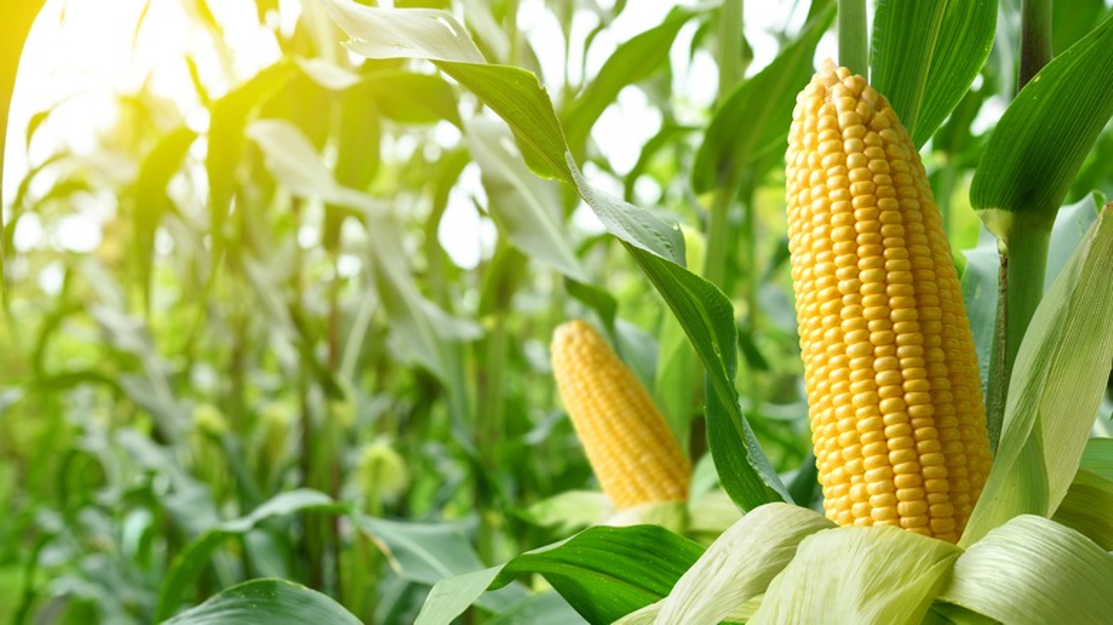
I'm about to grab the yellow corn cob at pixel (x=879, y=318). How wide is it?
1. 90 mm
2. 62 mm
2

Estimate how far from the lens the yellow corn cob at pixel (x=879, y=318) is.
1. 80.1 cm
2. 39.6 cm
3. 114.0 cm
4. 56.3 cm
4

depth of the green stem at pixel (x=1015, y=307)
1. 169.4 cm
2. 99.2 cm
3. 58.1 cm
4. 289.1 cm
3

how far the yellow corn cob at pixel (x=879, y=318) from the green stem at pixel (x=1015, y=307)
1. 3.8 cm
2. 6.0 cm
2

